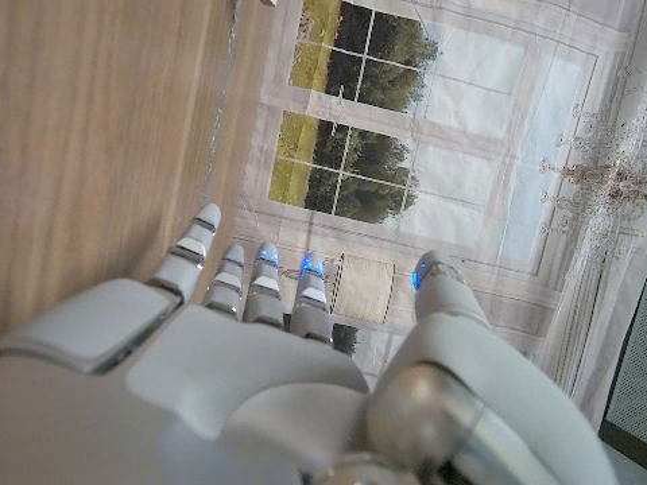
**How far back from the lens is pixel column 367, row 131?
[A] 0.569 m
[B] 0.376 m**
[A]

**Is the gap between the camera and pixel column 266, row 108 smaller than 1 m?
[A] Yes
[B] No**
[A]

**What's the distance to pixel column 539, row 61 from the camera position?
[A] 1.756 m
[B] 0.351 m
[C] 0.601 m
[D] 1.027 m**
[C]

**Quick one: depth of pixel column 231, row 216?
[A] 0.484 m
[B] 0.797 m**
[A]

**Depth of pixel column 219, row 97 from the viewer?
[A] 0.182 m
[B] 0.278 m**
[B]

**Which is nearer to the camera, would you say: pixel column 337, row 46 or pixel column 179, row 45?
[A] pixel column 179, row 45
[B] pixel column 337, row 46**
[A]

